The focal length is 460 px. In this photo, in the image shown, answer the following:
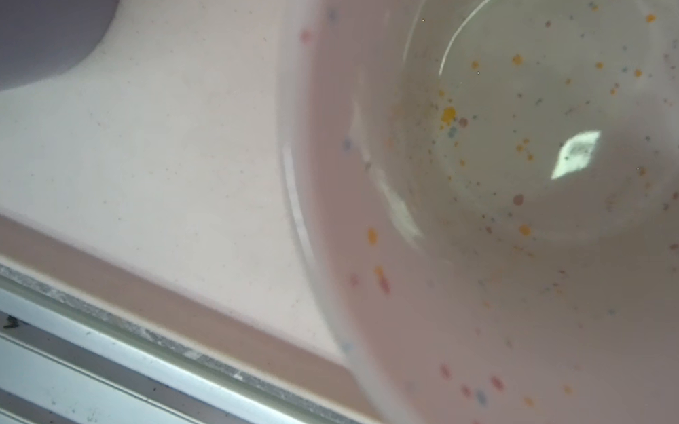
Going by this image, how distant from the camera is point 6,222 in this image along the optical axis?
181 millimetres

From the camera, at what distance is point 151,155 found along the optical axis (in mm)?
162

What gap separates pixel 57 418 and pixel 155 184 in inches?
4.03

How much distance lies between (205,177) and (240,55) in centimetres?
3.8

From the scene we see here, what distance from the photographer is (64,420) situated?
0.204 metres

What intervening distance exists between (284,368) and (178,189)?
0.211 feet

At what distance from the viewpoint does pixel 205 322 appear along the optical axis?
0.545ft

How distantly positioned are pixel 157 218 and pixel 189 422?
0.075 meters

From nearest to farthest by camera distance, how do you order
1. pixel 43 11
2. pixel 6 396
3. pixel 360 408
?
pixel 43 11 < pixel 360 408 < pixel 6 396

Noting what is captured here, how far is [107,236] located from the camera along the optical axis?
17.4cm

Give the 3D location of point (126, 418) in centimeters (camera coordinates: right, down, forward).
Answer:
(-7.6, 7.2, 19.7)

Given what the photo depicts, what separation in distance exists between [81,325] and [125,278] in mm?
34

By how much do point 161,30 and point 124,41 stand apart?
0.51 inches

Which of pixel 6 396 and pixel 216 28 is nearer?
pixel 216 28

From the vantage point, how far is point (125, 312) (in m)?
0.167

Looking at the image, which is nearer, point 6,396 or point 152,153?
point 152,153

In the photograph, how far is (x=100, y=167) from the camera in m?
0.168

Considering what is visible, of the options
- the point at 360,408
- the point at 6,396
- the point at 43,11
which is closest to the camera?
the point at 43,11

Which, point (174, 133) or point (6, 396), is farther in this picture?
point (6, 396)

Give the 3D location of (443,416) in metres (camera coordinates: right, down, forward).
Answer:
(0.013, 0.023, 0.056)

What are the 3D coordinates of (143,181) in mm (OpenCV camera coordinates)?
(-62, -10, 165)

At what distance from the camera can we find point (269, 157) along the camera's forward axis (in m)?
0.151

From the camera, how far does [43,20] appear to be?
0.434 ft
